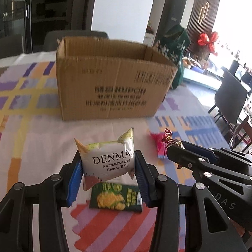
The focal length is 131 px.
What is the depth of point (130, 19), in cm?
107.2
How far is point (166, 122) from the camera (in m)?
0.33
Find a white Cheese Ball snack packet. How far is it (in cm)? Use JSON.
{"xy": [108, 160], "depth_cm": 10.1}
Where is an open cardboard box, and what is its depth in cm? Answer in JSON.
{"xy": [112, 81], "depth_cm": 22.3}
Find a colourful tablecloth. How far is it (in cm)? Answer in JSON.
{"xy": [10, 136], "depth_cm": 22.8}
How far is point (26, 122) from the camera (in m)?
0.26
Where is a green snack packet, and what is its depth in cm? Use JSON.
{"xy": [115, 197], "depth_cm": 18.1}
